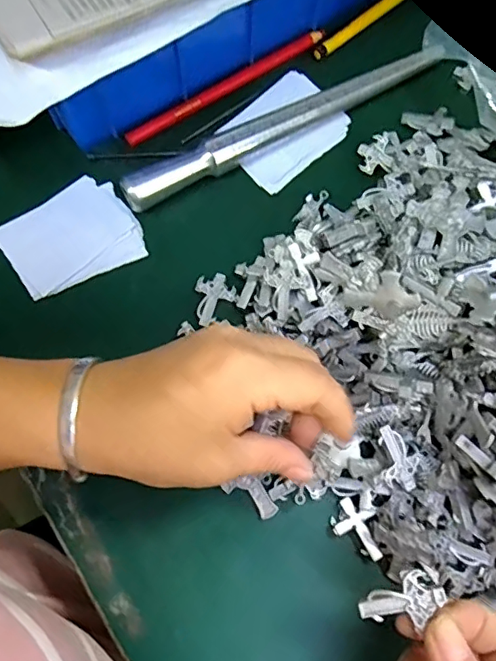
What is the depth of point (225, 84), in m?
0.363
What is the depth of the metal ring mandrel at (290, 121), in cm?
35.2
